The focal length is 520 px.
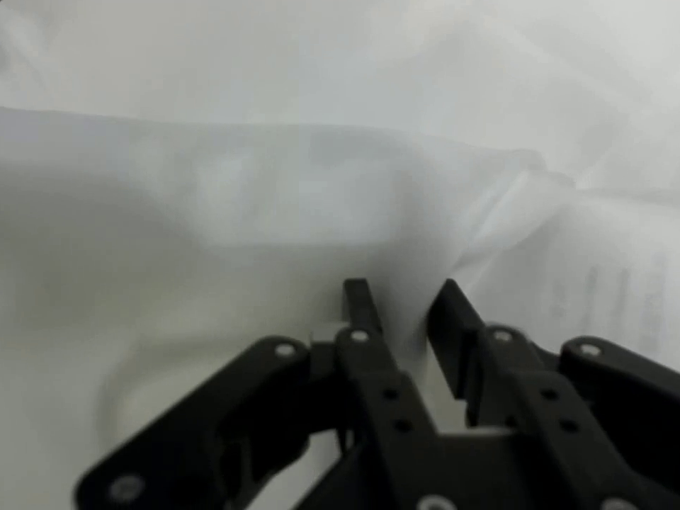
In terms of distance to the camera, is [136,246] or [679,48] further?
[679,48]

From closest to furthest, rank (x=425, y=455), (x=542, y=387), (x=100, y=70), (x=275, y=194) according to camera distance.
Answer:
(x=425, y=455), (x=542, y=387), (x=275, y=194), (x=100, y=70)

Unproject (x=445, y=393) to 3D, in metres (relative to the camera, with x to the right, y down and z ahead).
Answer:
(0.031, 0.041, 0.155)

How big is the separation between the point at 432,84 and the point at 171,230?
0.124 meters

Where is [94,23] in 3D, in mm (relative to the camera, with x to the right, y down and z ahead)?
(-106, -100, 218)

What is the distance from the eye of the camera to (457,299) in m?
0.152

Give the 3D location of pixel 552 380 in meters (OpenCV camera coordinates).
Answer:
(0.041, 0.025, 0.105)

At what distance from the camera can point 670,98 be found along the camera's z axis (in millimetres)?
217

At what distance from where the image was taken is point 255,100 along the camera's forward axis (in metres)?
0.217

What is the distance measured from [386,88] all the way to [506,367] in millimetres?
144

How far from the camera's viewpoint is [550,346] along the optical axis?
15.8cm

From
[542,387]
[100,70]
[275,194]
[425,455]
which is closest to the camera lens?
[425,455]

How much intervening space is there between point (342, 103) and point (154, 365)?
0.128 metres

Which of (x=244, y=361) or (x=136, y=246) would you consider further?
(x=136, y=246)

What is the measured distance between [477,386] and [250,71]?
0.511 feet

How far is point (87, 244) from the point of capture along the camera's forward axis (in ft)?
0.581

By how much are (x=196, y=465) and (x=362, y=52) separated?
0.185m

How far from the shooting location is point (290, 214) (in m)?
0.167

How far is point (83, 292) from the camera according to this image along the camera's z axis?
0.604 feet

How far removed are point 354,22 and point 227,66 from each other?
57 mm

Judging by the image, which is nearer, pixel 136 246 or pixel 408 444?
pixel 408 444

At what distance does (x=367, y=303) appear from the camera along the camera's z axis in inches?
5.86

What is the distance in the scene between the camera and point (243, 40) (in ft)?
0.706
